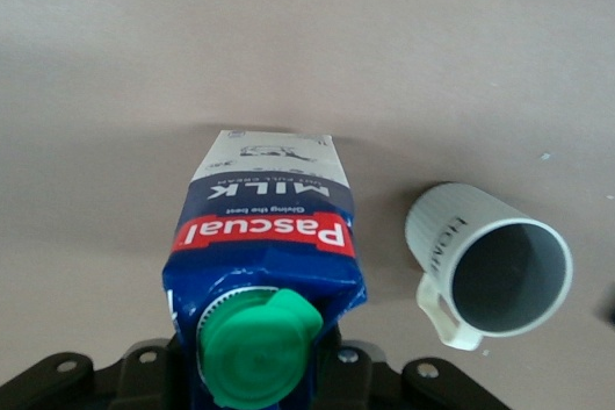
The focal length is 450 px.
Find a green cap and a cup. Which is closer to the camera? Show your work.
Green cap: pixel (257, 335), depth: about 11.6 cm
Cup: pixel (453, 224), depth: about 29.2 cm
Comparison: 11.6 < 29.2
Closer to the camera: green cap
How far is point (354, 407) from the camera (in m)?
0.091
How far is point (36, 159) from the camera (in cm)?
34.2
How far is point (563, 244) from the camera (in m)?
0.269
